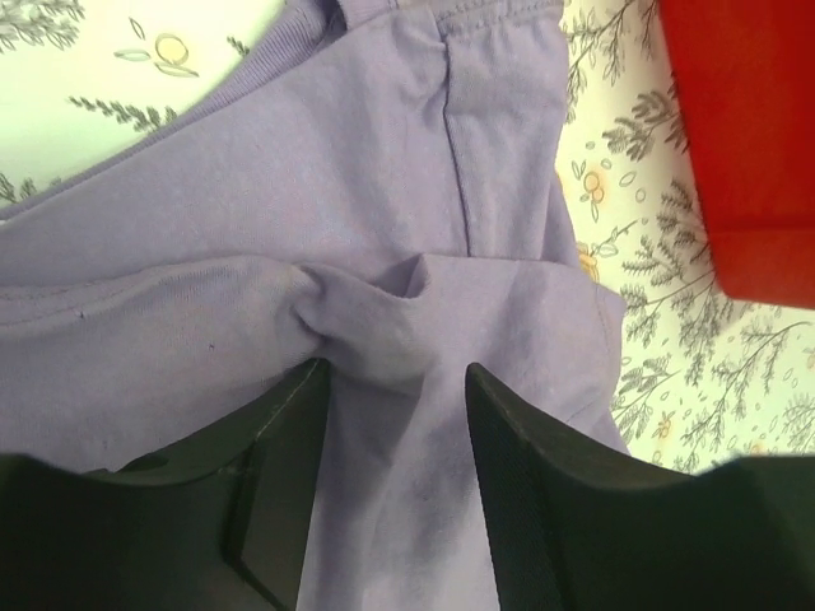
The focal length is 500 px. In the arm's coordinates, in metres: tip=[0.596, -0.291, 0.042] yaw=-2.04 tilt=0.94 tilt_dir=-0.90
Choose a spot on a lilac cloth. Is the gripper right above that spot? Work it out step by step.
Lilac cloth: pixel (354, 209)
Spot straight below the gripper: (393, 370)
Gap right in the image ≈ -0.008 m
Gap up in the image ≈ 0.047 m
Image right, in the arm's axes = (cos(yaw), sin(yaw)) = (cos(-2.04), sin(-2.04)) = (-0.452, -0.892)
Image up, in the arm's axes = (-sin(yaw), cos(yaw)) = (0.892, -0.452)
Move = gap right × image right + gap up × image up = -0.008 × (-0.452, -0.892) + 0.047 × (0.892, -0.452) = (0.046, -0.014) m
New position = tip + move = (0.596, -0.291) + (0.046, -0.014) = (0.642, -0.305) m
Distance to move = √(0.046² + (-0.014)²) = 0.048 m
Lined up (within 0.02 m)? 0.048 ≥ 0.02, so no
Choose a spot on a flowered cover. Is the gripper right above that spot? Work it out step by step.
Flowered cover: pixel (717, 385)
Spot straight below the gripper: (393, 370)
Gap right in the image ≈ 0.207 m
Gap up in the image ≈ -0.028 m
Image right, in the arm's axes = (cos(yaw), sin(yaw)) = (cos(-2.04), sin(-2.04)) = (-0.452, -0.892)
Image up, in the arm's axes = (-sin(yaw), cos(yaw)) = (0.892, -0.452)
Move = gap right × image right + gap up × image up = 0.207 × (-0.452, -0.892) + (-0.028) × (0.892, -0.452) = (-0.119, -0.172) m
New position = tip + move = (0.596, -0.291) + (-0.119, -0.172) = (0.477, -0.463) m
Distance to move = √((-0.119)² + (-0.172)²) = 0.209 m
Lined up (within 0.02 m)? 0.209 ≥ 0.02, so no
